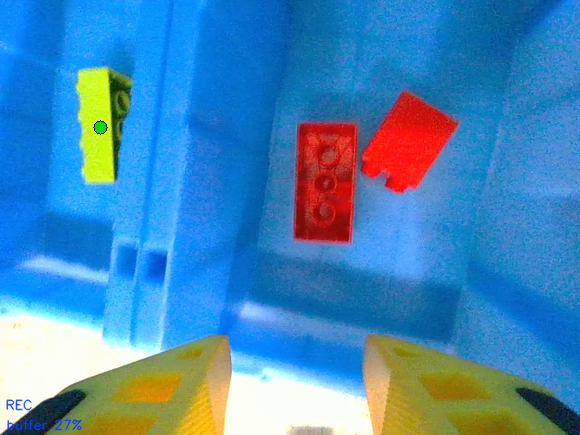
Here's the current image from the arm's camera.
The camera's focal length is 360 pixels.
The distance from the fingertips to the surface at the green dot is 0.175 meters.
